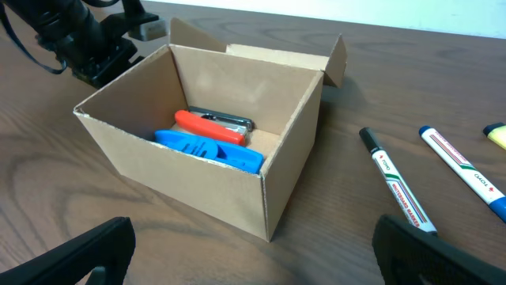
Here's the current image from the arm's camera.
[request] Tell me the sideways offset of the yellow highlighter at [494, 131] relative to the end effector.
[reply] I'd say 26.9 centimeters right.
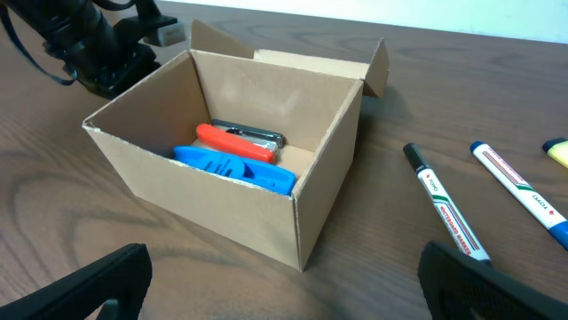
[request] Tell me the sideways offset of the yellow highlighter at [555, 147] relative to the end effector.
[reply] I'd say 26.9 centimeters right.
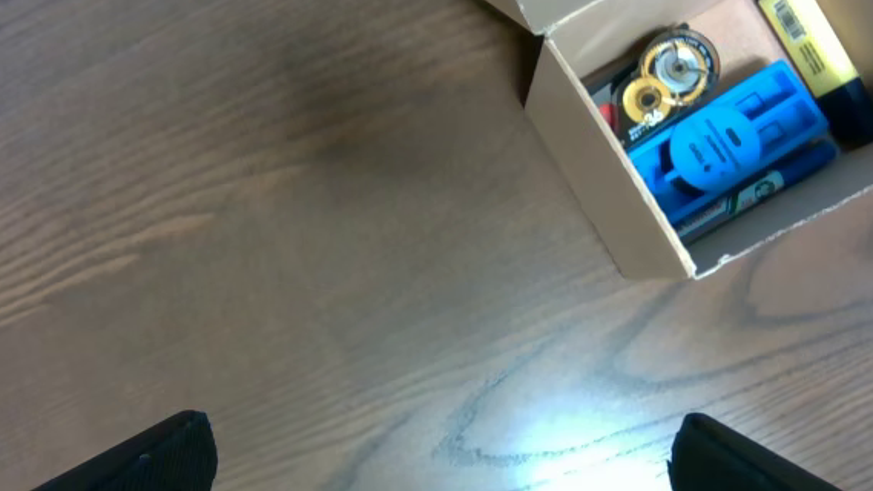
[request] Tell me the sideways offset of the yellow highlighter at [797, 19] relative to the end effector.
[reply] I'd say 22.4 centimeters right.
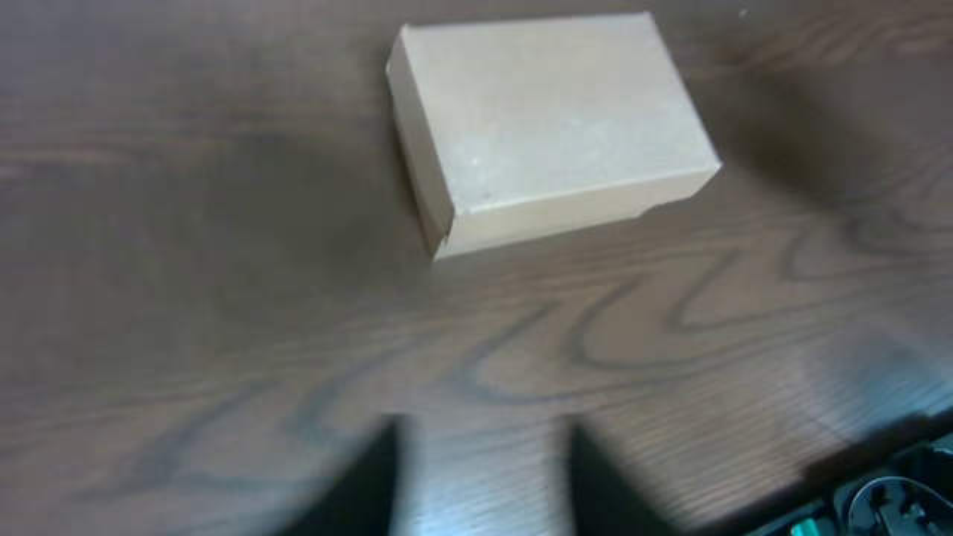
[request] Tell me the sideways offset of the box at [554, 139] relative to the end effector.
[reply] I'd say 4.7 centimeters right.
